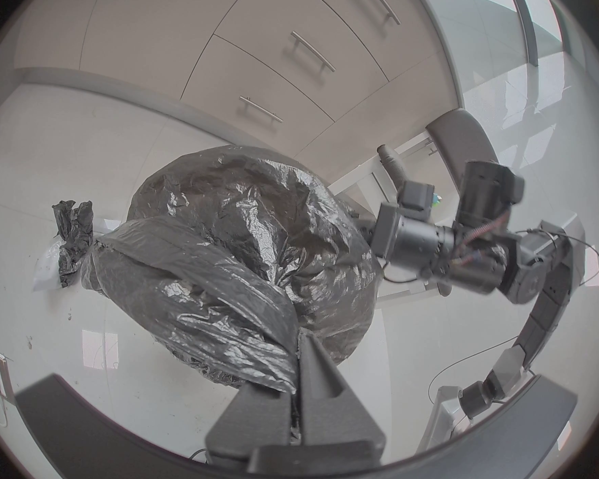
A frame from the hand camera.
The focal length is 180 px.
What is the Euclidean distance between the surface at x=242, y=215 and the surface at x=332, y=79?
Answer:
around 542 millimeters
Which one is deeper in the image, the surface at x=324, y=94 or the surface at x=267, y=160?
Answer:
the surface at x=324, y=94
In this picture, how far from the camera is the surface at x=242, y=215?
Answer:
around 110 millimeters
Would you say the surface at x=354, y=381 sits under 280 millimeters away from the camera? (yes/no)
Answer:
no
I need to know which is nearer the camera, the surface at x=332, y=79 or the surface at x=385, y=316.
Answer:
the surface at x=332, y=79
Tell me the distance from the viewpoint to the surface at x=166, y=117.
Answer:
around 438 millimeters
